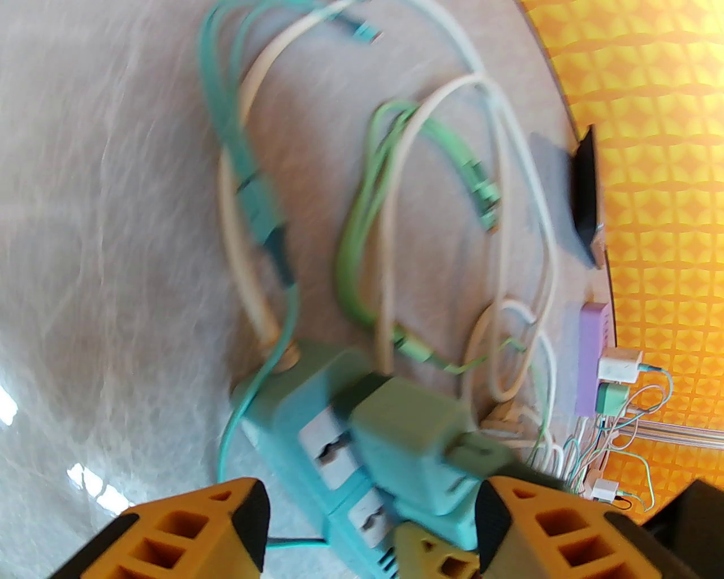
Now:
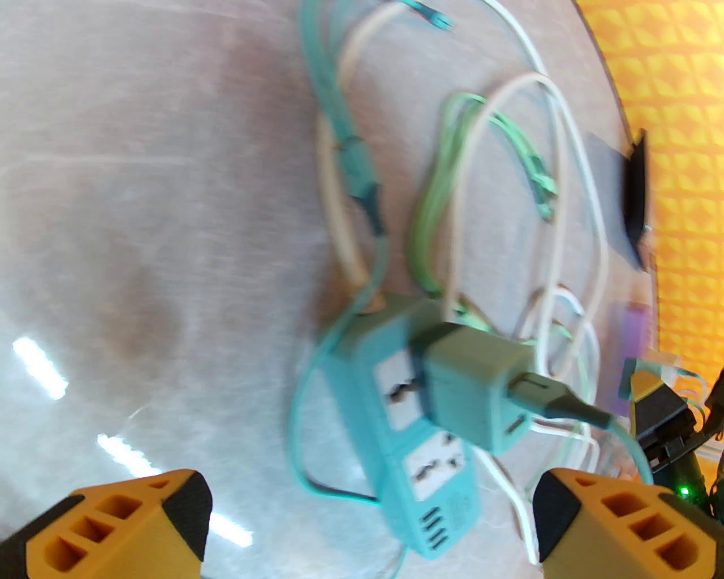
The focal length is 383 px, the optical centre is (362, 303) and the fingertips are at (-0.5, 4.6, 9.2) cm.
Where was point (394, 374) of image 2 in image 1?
[320, 436]
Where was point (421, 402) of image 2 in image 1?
[354, 456]
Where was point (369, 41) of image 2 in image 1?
[282, 57]
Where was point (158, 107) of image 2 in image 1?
[61, 147]
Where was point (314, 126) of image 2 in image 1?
[218, 157]
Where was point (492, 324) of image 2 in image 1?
[435, 349]
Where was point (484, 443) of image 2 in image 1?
[425, 505]
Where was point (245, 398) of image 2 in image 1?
[173, 455]
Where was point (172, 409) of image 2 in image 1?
[104, 470]
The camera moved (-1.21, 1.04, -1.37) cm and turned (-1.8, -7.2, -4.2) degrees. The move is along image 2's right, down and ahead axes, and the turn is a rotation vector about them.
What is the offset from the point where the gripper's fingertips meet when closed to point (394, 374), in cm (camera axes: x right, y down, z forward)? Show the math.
In image 1: (320, 436)
Lens distortion: too large to triangulate
Depth by eye ~ 14.9 cm
Right of the camera = (x - centre x) * depth / focal length = (394 - 362) * 14.9 / 383 = 1.2 cm
Down from the camera = (y - centre y) * depth / focal length = (374 - 303) * 14.9 / 383 = 2.8 cm
Offset = (right, down, depth) - fingertips = (1.2, 2.8, 14.9) - (-0.5, 4.6, 9.2) = (1.7, -1.8, 5.7) cm
Would closing now pinch that exact spot? no
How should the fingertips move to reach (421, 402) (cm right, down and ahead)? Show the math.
In image 1: (354, 456)
Lens distortion: too large to triangulate
Depth by eye ~ 15.8 cm
Right of the camera = (x - centre x) * depth / focal length = (421 - 362) * 15.8 / 383 = 2.4 cm
Down from the camera = (y - centre y) * depth / focal length = (402 - 303) * 15.8 / 383 = 4.1 cm
Offset = (right, down, depth) - fingertips = (2.4, 4.1, 15.8) - (-0.5, 4.6, 9.2) = (2.9, -0.5, 6.6) cm
Would closing now pinch that exact spot? no
